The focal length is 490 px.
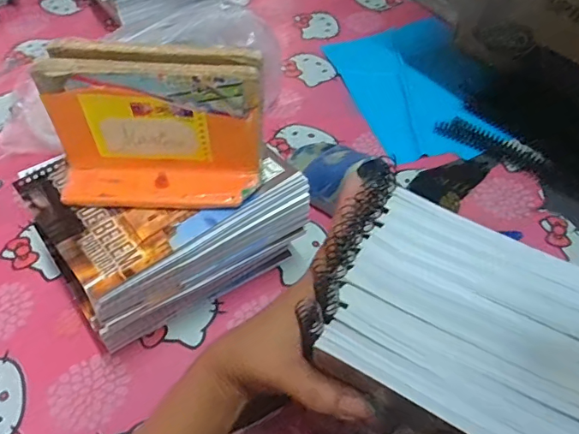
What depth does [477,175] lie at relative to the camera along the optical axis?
60.8 cm

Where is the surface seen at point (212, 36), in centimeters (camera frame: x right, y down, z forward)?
(-10.4, -24.3, 65.7)

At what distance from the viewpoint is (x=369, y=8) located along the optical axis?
2.847ft

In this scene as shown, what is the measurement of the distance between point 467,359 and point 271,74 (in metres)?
0.513

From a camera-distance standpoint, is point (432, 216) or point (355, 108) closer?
point (432, 216)

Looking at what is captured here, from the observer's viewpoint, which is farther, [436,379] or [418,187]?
[418,187]

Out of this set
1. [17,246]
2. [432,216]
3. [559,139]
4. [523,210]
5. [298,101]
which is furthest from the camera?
[559,139]

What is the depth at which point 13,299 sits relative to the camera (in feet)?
1.536

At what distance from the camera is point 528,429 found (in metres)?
0.219

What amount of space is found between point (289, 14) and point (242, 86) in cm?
55.1

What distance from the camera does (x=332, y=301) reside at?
25.4 centimetres

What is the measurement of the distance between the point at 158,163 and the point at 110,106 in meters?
0.071

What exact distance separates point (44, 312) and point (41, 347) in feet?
0.115

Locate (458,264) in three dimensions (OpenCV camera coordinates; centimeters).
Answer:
(9.4, 2.7, 27.6)

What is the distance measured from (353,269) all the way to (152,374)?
24.7cm

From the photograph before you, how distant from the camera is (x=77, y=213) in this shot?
39.3 centimetres

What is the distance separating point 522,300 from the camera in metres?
0.261

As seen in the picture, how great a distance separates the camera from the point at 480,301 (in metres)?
0.261

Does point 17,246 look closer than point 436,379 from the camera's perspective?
No

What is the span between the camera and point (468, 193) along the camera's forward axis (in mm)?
584

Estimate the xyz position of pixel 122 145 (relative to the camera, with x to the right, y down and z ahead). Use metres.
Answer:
(-0.132, -0.057, 0.383)

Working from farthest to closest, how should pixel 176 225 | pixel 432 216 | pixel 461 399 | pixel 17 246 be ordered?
pixel 17 246 → pixel 176 225 → pixel 432 216 → pixel 461 399

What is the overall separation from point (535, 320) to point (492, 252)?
1.77 inches
